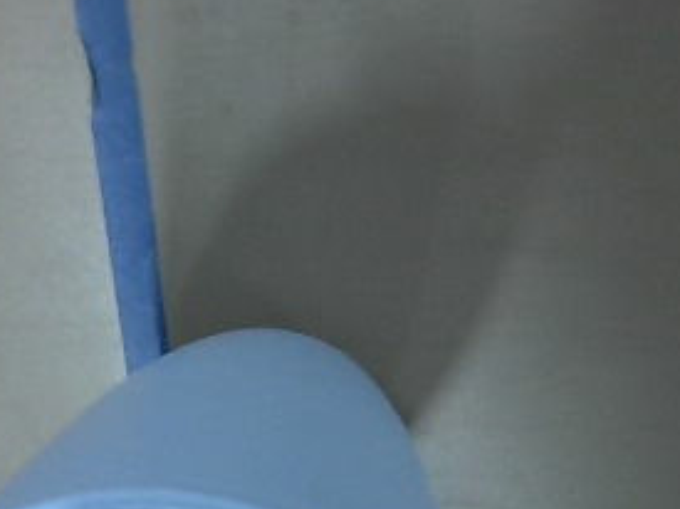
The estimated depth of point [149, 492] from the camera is 13.3 centimeters.
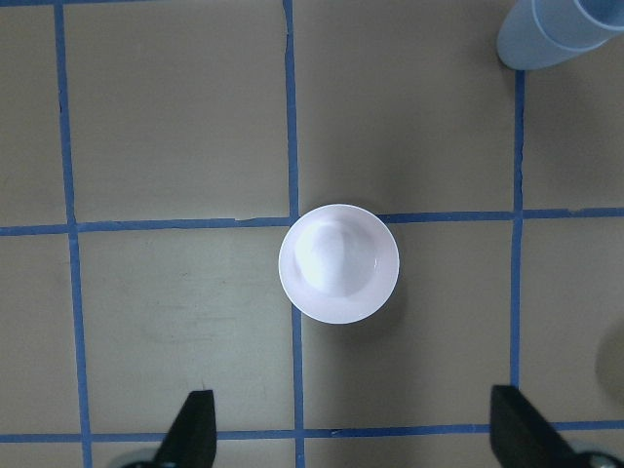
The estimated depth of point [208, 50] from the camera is 47.2 centimeters.
